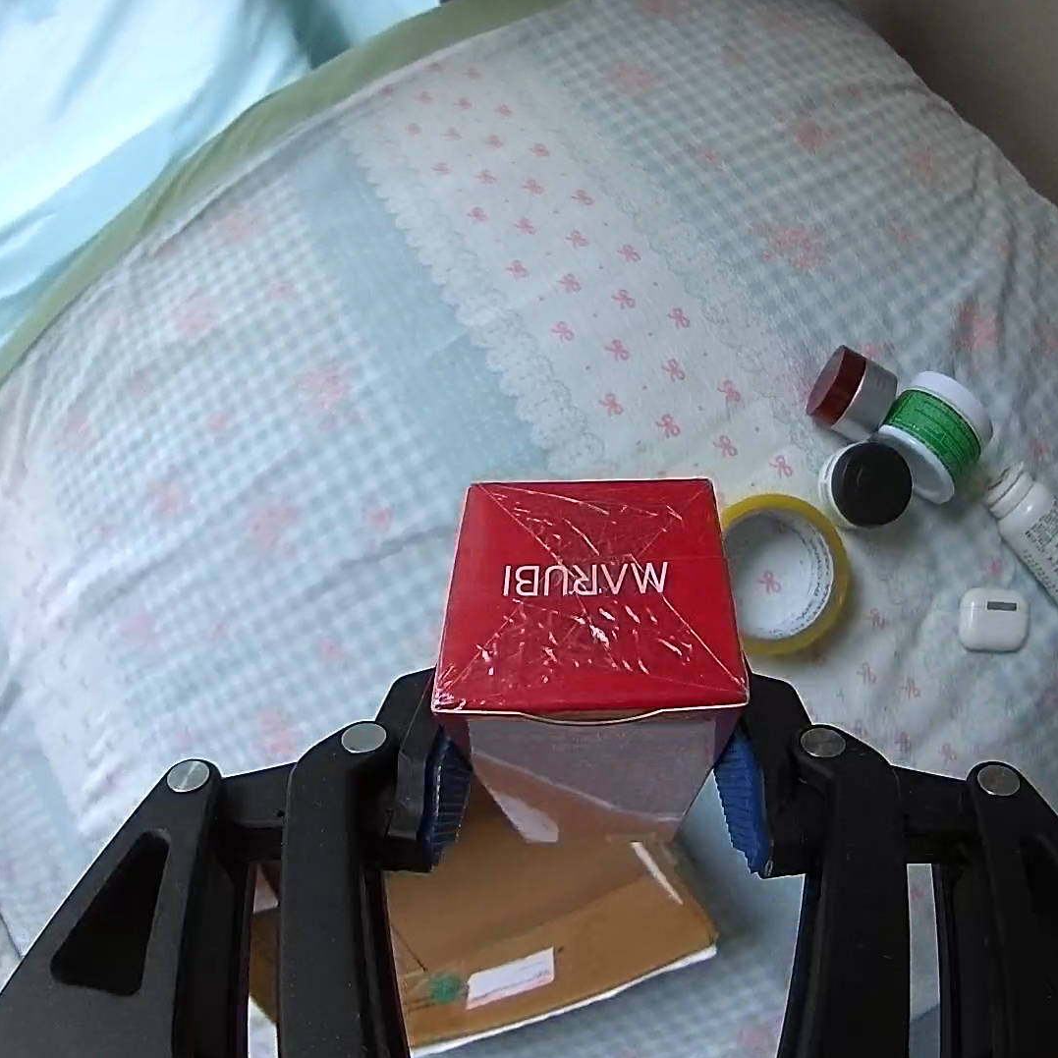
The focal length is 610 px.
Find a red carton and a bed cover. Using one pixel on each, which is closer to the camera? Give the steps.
Red carton: pixel (592, 678), depth ≈ 7.5 cm
Bed cover: pixel (576, 225), depth ≈ 41.9 cm
Compare the depths: 7.5 < 41.9
Answer: red carton
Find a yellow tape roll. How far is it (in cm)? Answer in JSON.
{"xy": [789, 567], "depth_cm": 37.8}
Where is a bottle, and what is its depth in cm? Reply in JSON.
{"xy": [1039, 531], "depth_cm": 32.7}
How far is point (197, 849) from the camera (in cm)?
4.8
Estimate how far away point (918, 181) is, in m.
0.413
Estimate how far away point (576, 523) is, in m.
0.094
